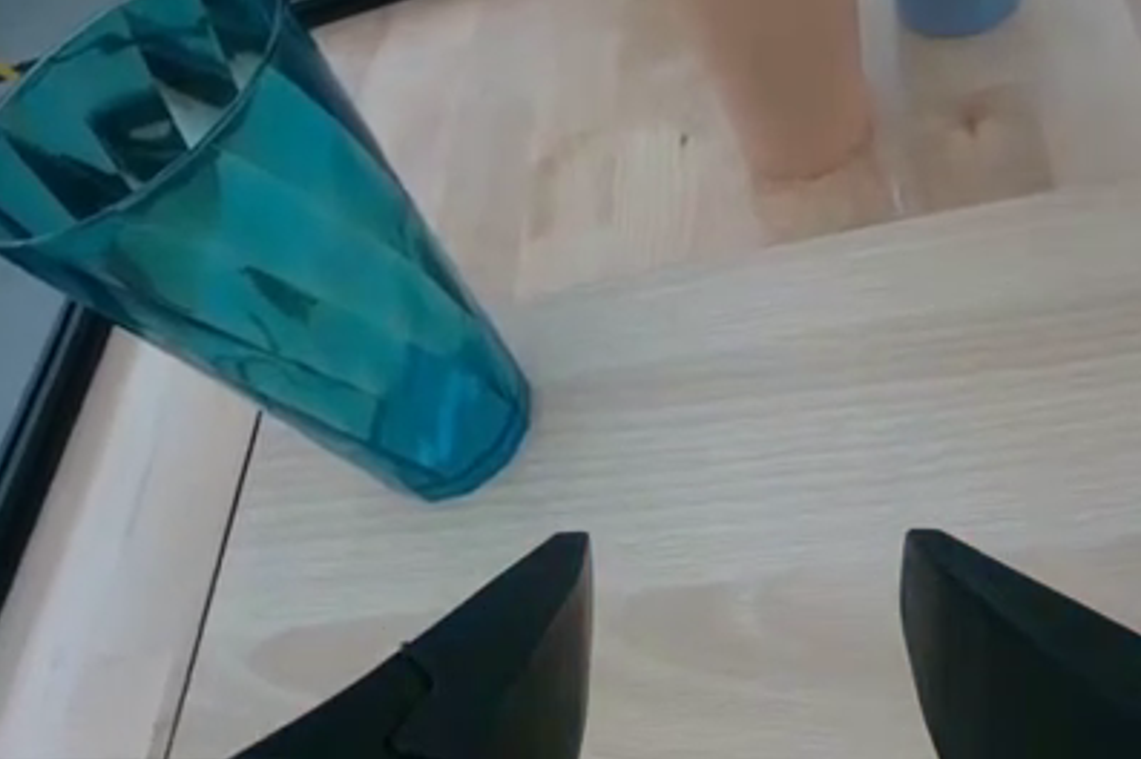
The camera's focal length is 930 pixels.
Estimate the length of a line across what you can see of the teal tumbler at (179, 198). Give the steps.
True size: about 13.1 cm
Opposite edges: (76, 35), (342, 456)
Apparent size = sqrt((342 - 76)^2 + (456 - 35)^2) = 498 px
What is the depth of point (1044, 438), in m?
0.265
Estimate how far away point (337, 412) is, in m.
0.266
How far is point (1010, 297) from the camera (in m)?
0.292
